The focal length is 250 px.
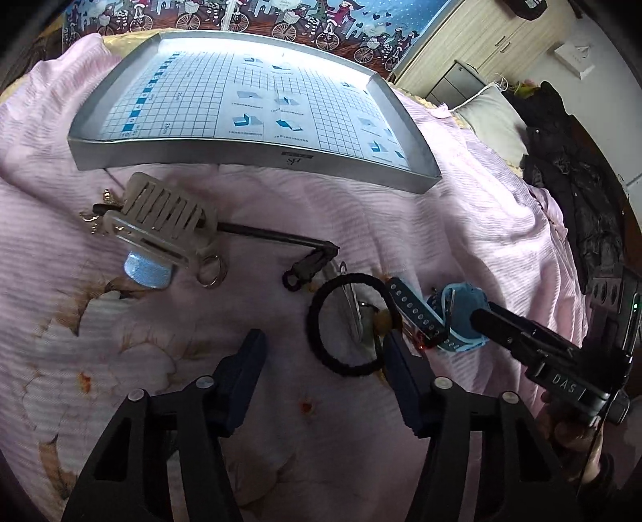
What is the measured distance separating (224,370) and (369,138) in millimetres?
271

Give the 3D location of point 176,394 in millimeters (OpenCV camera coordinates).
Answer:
(-49, 42, 65)

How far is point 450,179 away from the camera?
0.295 m

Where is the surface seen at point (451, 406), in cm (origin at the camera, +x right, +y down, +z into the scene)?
(4.0, 4.2, 6.0)

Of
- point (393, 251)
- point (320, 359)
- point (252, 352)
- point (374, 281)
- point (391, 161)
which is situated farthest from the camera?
point (391, 161)

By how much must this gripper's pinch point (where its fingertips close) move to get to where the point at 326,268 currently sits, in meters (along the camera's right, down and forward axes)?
(0.003, -0.037, 0.033)

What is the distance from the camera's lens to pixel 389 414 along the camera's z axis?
11.5cm

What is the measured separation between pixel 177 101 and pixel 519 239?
51.6 cm

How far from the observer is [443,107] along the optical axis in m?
0.345

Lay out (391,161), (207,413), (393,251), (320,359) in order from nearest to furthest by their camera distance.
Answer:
(207,413) → (320,359) → (393,251) → (391,161)

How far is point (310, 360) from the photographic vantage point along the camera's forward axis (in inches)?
4.58

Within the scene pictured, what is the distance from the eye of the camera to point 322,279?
0.519ft

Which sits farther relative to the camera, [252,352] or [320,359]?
[320,359]

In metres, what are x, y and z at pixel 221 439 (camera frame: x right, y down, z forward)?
(-0.042, 0.069, 0.077)

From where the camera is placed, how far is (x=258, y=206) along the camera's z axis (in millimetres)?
155

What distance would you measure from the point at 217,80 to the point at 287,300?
9.69 inches

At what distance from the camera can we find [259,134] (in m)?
0.186

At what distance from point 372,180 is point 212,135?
0.148 m

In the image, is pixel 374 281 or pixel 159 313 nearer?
pixel 159 313

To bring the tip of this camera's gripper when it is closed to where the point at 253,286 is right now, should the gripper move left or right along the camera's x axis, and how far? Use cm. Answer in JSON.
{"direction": "left", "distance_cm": 3.8}

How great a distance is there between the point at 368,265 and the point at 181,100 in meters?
0.228

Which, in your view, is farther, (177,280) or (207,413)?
(177,280)

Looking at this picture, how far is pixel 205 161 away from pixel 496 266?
1.129ft

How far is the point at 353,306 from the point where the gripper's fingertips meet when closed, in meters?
0.027

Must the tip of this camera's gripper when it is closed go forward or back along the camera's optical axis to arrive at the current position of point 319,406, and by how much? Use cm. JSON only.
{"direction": "back", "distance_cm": 2.5}

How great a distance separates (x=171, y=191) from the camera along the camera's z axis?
0.333 ft

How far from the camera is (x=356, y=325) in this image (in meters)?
0.138
